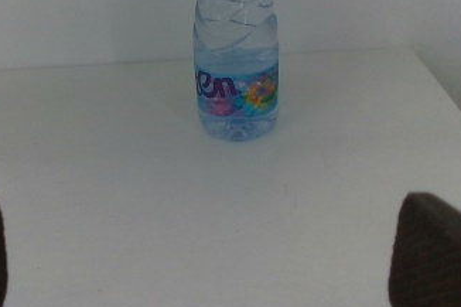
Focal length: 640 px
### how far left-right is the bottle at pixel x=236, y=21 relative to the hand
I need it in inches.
right 1.7 in

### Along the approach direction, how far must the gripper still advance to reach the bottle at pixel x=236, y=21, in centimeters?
about 34.7 cm

